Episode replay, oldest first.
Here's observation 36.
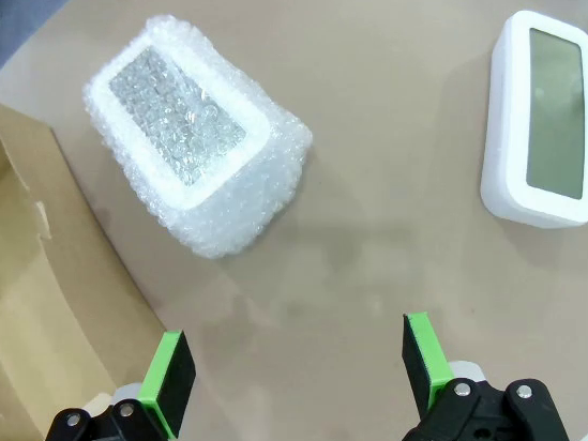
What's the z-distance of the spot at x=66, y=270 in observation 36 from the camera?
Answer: Looks like 19.3 cm.
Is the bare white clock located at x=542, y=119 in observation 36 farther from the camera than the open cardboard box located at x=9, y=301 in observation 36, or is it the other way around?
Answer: The open cardboard box is further.
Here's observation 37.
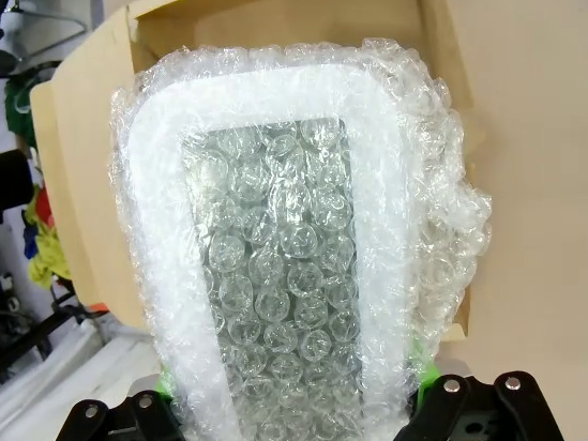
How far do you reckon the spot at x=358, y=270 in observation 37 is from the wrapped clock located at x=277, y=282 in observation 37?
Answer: 2.0 cm
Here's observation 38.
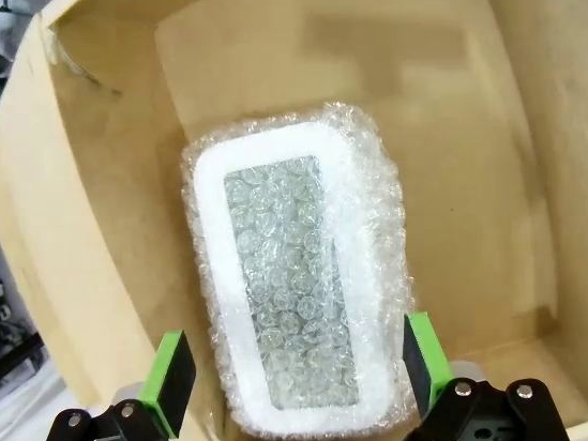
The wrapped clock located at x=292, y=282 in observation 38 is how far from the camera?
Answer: Approximately 15.3 cm.
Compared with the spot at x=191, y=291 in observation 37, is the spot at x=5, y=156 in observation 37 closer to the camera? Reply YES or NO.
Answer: NO.
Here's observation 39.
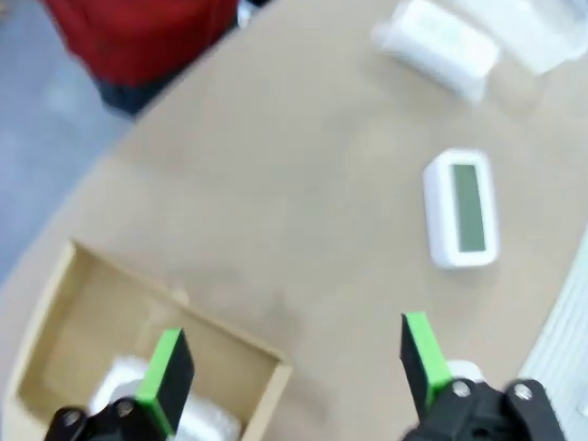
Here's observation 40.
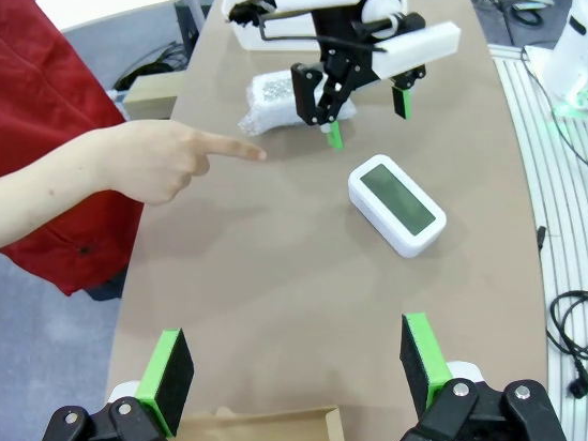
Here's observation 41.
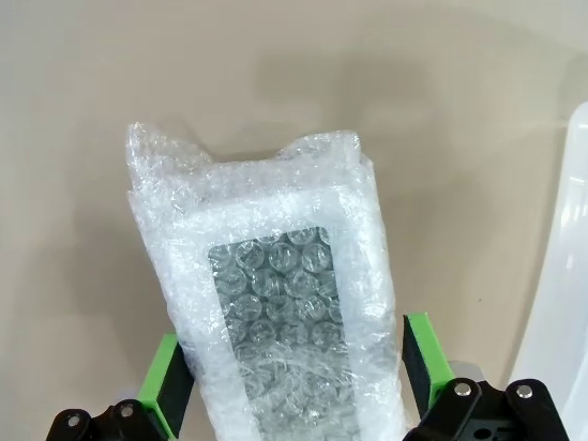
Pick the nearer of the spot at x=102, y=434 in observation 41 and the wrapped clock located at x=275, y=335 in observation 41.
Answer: The spot at x=102, y=434 in observation 41 is in front.
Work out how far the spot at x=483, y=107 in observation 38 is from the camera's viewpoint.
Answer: The depth is 17.2 cm.
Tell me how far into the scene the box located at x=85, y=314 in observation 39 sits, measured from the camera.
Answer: Maybe 39.6 cm.
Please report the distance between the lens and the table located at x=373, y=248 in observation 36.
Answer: About 24.3 cm from the camera.
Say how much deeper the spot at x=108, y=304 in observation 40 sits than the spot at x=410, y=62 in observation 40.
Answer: The gap is 124.1 cm.
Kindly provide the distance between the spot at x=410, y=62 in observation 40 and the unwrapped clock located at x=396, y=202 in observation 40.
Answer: roughly 24.9 cm
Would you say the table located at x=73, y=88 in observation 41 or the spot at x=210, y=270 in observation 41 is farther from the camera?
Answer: The table located at x=73, y=88 in observation 41 lies farther out.
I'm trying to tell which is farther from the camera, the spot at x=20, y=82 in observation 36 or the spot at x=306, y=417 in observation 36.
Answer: It would be the spot at x=20, y=82 in observation 36.
